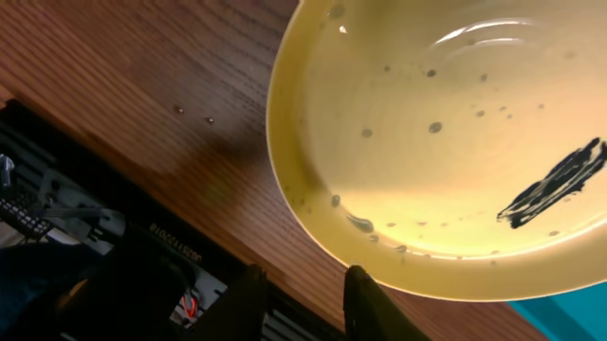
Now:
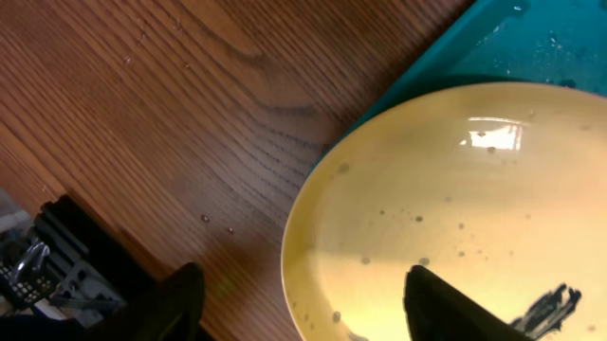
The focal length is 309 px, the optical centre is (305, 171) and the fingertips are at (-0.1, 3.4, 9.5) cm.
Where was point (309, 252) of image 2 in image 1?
[299, 129]
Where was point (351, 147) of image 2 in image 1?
out of view
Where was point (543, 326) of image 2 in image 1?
[563, 188]
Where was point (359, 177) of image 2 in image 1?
[360, 21]
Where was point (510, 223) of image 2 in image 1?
[547, 66]
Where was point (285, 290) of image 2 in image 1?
[277, 176]
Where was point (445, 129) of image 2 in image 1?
out of view
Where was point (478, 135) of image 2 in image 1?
out of view
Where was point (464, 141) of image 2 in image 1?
out of view
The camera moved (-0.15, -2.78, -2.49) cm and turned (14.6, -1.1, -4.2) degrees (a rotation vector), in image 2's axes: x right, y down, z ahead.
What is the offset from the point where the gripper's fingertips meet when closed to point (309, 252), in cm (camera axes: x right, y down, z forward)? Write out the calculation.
Same point in image 1: (299, 129)
Lens distortion: small
Corrected for the turn = (299, 129) rotated by (-14.6, 1.1, 4.2) degrees = (305, 208)
Shift in y = 208 − 252 = -44 px
Pixels from centre = 208 − 171 = 37 px
Depth = (focal length × move down − pixels from centre × move ahead) ÷ shift = (309 × (-2.78) − 37 × (-2.49)) ÷ (-44) = (-859.02 − (-92.13)) ÷ (-44) = -766.89 ÷ (-44) = 17.4 cm
Right of the camera = (x − centre x) × depth ÷ focal length = (309 − 305) × 17.4 ÷ 309 = 0.2 cm
Down from the camera = (y − centre y) × depth ÷ focal length = (252 − 171) × 17.4 ÷ 309 = 4.6 cm
From the fingertips = (right, down, depth) − fingertips = (0.2, 4.6, 17.4) − (-0.1, 3.4, 9.5) = (0.3, 1.2, 7.9) cm
If I closed now, would that point be between the fingertips? no
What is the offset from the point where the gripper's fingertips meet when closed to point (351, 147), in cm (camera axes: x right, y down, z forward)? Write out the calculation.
Same point in image 1: out of view, so can't triangulate
Estimated depth ≈ 14.7 cm
Right of the camera = (x − centre x) × depth ÷ focal length = (351 − 305) × 14.7 ÷ 309 = 2.2 cm
Down from the camera = (y − centre y) × depth ÷ focal length = (147 − 171) × 14.7 ÷ 309 = -1.1 cm
From the fingertips = (right, down, depth) − fingertips = (2.2, -1.1, 14.7) − (-0.1, 3.4, 9.5) = (2.3, -4.5, 5.2) cm
If I closed now, would that point be between the fingertips? no
